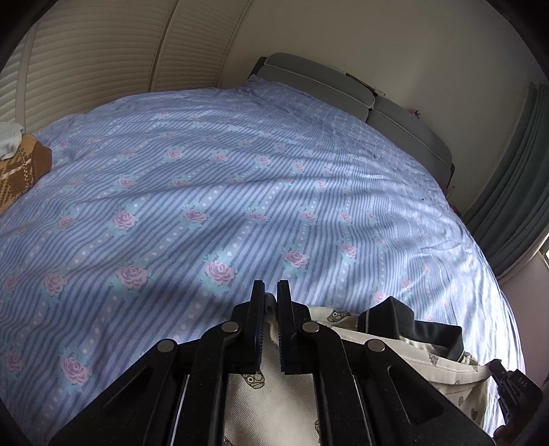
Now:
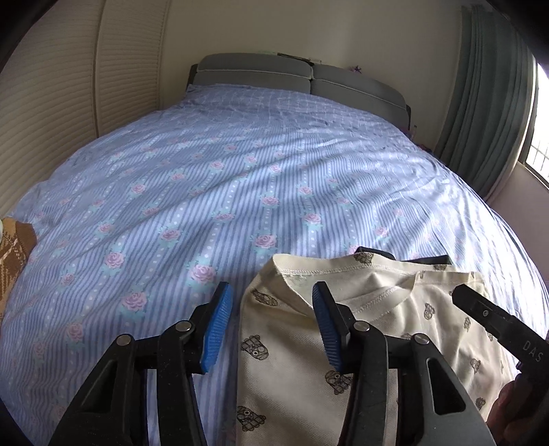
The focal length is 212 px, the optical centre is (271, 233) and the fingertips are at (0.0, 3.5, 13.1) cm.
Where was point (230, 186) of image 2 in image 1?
[272, 187]
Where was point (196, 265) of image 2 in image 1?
[215, 260]
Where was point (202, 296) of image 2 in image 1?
[212, 297]
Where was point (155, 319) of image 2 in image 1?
[149, 305]
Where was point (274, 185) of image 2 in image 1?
[316, 201]
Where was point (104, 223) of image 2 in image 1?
[127, 177]
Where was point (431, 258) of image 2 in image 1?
[443, 325]
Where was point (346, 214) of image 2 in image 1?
[380, 256]
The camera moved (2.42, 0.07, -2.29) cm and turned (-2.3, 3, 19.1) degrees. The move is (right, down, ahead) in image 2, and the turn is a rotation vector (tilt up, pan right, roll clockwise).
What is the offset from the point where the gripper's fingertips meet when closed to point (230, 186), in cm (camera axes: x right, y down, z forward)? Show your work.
In image 1: (272, 187)
Lens distortion: too large to triangulate
Depth: about 28.6 cm
Right of the camera: about -5.8 cm
Down from the camera: about -6.5 cm
Offset = (right, down, depth) - fingertips = (-5.8, -6.5, 28.6) - (0.0, 3.5, 13.1) = (-5.8, -10.0, 15.5) cm
Would closing now pinch that exact spot? no
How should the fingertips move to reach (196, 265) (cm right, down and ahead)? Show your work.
In image 1: (215, 260)
Lens distortion: too large to triangulate
Depth: about 18.2 cm
Right of the camera: about -6.8 cm
Down from the camera: about 2.9 cm
Offset = (right, down, depth) - fingertips = (-6.8, 2.9, 18.2) - (0.0, 3.5, 13.1) = (-6.8, -0.6, 5.1) cm
Would closing now pinch that exact spot? no
